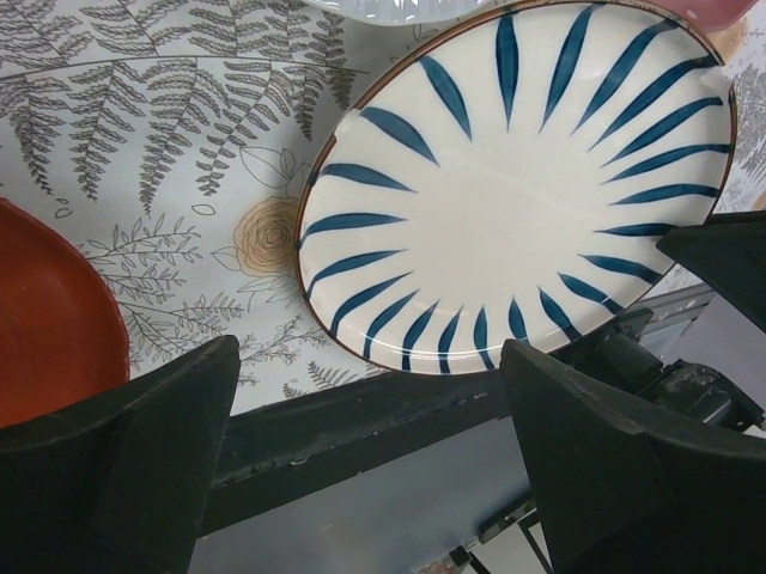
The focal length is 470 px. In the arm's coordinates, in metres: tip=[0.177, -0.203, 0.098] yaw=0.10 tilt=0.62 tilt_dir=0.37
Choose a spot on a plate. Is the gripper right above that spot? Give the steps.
Plate: at (491, 202)
Spot straight below the gripper: (261, 228)
Offset right in the picture ≈ 0.097 m
Offset up in the picture ≈ 0.000 m
Picture right, in the arm's axes = (cos(yaw), sin(yaw)) = (cos(0.10), sin(0.10)) = (0.995, 0.100)
Picture up, in the arm's axes = (-sin(yaw), cos(yaw)) = (-0.100, 0.995)
Move = offset right × picture right + offset up × picture up = 0.097 × (0.995, 0.100) + 0.000 × (-0.100, 0.995) = (0.097, 0.010) m
Target = tip + move = (0.177, -0.203) + (0.097, 0.010) = (0.274, -0.193) m
Length of the move = √(0.097² + 0.010²) = 0.098 m
Lined up (within 0.02 m)? 0.098 ≥ 0.02, so no
